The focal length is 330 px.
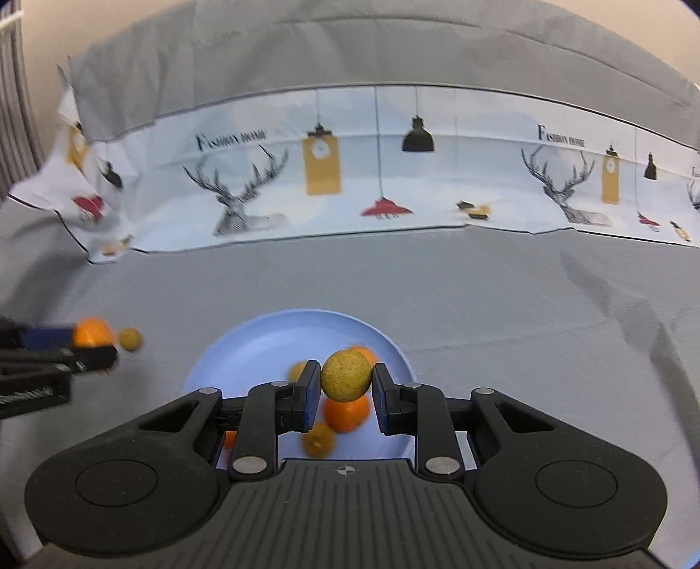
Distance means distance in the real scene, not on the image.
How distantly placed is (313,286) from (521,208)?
394 mm

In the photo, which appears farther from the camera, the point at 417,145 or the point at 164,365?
the point at 417,145

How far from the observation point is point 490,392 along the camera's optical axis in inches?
3.53

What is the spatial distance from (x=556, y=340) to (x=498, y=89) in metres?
0.441

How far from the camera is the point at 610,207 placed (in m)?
0.521

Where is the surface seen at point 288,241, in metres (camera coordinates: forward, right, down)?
(0.457, -0.085, -0.075)

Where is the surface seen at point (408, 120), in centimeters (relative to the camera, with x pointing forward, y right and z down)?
(49.3, 10.3, -29.5)

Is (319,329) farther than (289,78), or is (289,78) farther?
(289,78)

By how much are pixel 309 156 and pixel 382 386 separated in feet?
1.640

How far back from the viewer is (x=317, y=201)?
1.749 ft

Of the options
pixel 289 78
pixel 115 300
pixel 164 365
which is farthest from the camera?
pixel 289 78

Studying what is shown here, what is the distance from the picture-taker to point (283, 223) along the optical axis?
492 mm

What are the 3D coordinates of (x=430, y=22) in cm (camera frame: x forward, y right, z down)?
(39.8, 14.0, -46.0)

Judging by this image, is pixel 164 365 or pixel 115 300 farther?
pixel 115 300

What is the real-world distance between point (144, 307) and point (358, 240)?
1.005ft

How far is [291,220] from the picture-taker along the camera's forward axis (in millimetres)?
499

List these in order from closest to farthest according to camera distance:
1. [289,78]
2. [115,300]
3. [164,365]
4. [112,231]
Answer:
1. [164,365]
2. [115,300]
3. [289,78]
4. [112,231]

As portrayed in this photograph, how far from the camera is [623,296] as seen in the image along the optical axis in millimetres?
317

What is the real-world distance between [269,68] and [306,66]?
0.203 feet

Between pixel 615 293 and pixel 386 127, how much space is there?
43.9cm

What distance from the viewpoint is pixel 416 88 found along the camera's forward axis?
0.462 meters

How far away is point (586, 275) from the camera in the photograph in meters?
0.362

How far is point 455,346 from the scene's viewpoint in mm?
310
